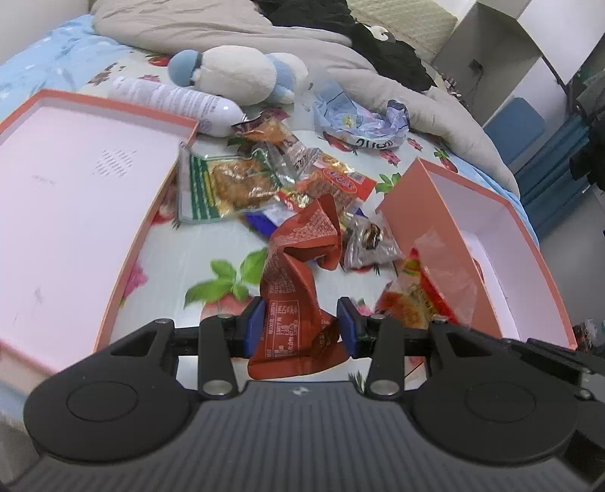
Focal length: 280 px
Operator: Which object lies further away from the lens, the crumpled red packet at [299, 273] or the point at [520, 313]?
Robot: point at [520, 313]
Operator: Is the point at [247, 272] nearer than 730 mm to the camera or not?
Robot: Yes
Operator: I need to know: is the point at [392, 22] over 700 mm from the camera?
Robot: Yes
Operator: Camera distance of the point at [287, 168]? (Unit: mm) No need to be exact. Digits only.
Robot: 373
Operator: Tell me the distance from the camera to the point at [374, 112]. (Unit: mm) No need to be exact. Digits only.
Robot: 655
Operator: does the point at [128, 141] sit further than 640 mm away from the lens
Robot: No
Operator: Straight-line distance, the point at [392, 22] to the crumpled red packet at [299, 273]? (Unit: mm) No need to be exact. Digits only.
Robot: 2032
